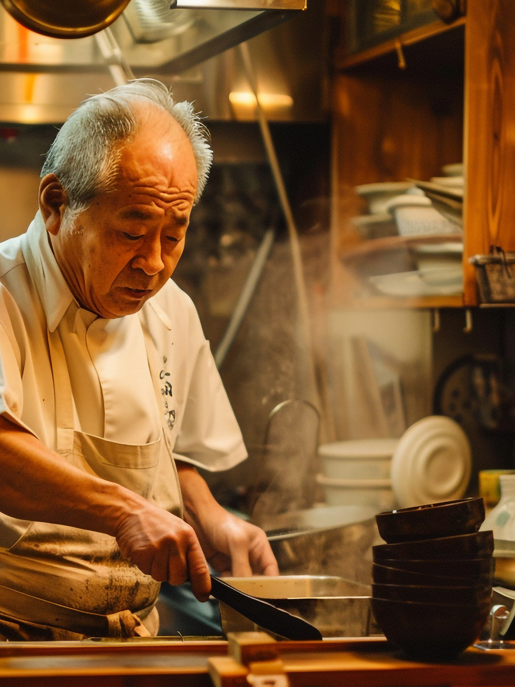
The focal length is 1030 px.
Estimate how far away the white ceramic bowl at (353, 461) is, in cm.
311.3
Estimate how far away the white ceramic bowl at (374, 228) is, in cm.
332.0
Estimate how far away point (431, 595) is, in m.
1.368
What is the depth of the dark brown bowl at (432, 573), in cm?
138.5
